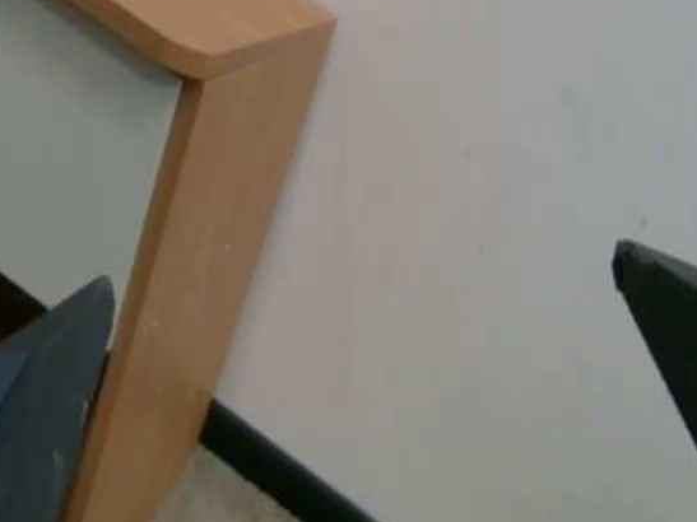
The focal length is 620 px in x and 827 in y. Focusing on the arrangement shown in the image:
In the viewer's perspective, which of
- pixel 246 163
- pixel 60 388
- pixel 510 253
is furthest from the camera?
pixel 510 253

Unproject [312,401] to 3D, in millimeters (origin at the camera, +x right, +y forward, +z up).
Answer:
(-46, 786, -131)

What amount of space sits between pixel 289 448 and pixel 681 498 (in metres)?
0.46

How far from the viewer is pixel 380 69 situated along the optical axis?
65.4cm

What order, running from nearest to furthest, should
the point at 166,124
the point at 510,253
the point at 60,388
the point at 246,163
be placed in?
the point at 60,388 → the point at 166,124 → the point at 246,163 → the point at 510,253

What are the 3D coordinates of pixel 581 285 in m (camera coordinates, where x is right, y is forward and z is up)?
(0.247, 0.674, -0.018)

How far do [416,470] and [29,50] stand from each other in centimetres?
57.9

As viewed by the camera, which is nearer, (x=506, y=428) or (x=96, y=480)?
(x=96, y=480)

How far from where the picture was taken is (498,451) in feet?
2.46

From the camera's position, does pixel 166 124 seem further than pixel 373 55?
No

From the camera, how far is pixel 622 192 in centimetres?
63.9

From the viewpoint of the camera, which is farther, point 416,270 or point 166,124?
point 416,270

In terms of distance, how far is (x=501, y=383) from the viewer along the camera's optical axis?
28.53 inches

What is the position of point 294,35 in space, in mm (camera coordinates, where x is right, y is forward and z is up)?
(-45, 506, 141)

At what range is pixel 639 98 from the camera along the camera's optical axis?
2.005ft

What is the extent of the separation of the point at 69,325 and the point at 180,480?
70.9 cm

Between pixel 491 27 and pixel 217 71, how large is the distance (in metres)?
0.35

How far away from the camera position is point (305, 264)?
735 mm

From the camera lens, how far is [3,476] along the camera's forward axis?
0.282ft

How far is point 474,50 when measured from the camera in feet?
2.07

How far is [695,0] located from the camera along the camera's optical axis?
1.896ft

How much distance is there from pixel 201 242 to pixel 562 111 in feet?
1.24

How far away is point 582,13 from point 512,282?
0.22 metres
